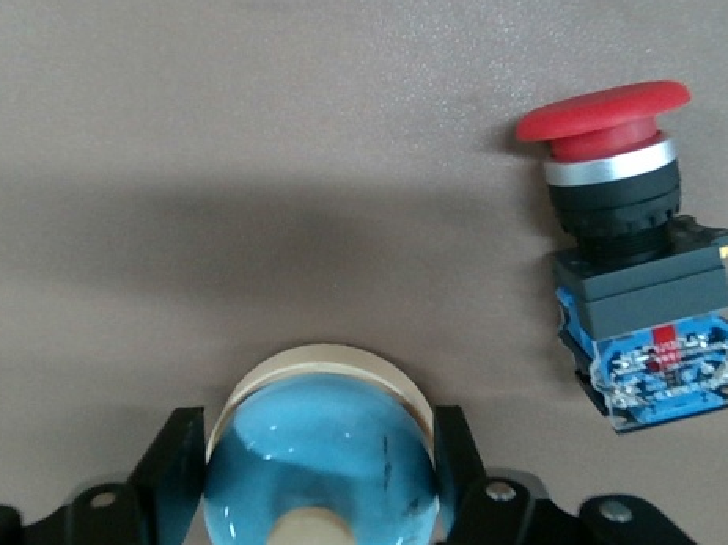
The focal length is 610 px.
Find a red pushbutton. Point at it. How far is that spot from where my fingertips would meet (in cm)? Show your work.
Where the fingertips would meet: pixel (316, 434), depth ≈ 16.4 cm
Red pushbutton: pixel (607, 123), depth ≈ 13.0 cm
Ahead = object depth − fingertip depth = 13.0 − 16.4 = -3.4 cm
Right of the fingertips ≈ 6.4 cm
Down from the fingertips ≈ -7.9 cm
Distance = √(ahead² + right² + down²) = √((-3.4)² + 6.4² + (-7.9)²) = 10.7 cm
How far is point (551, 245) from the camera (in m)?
0.165
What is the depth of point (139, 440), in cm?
17.9
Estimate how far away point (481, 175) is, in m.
0.164
